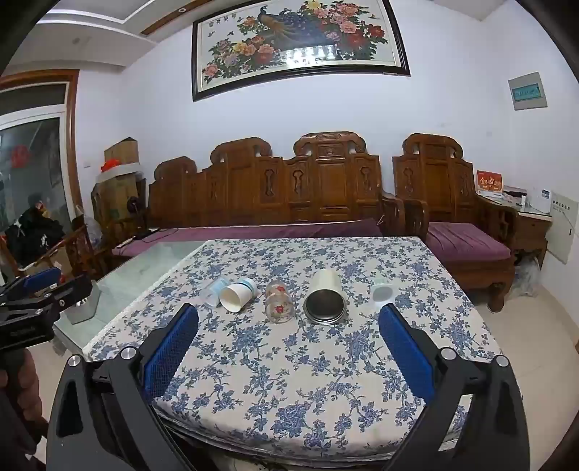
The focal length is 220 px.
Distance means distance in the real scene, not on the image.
How far is it from point <284, 126> over to point <164, 154>?
Answer: My estimate is 4 feet.
From point <416, 258>, how far is point <451, 153>?
Answer: Looks like 4 feet.
Point <442, 231> and point <284, 126>: which one is nearer to the camera?
Answer: That would be point <442, 231>.
Tell me which of point <416, 258> and point <181, 402> sits nearer to the lens.
Answer: That's point <181, 402>.
Give the depth of point <164, 154> relative to the camera.
Answer: It's about 6 feet away.
Give me the range from the camera to point <451, 153>.
Answer: That's 4 feet.
please estimate depth for point <145, 120>
Answer: Somewhere near 6 feet.
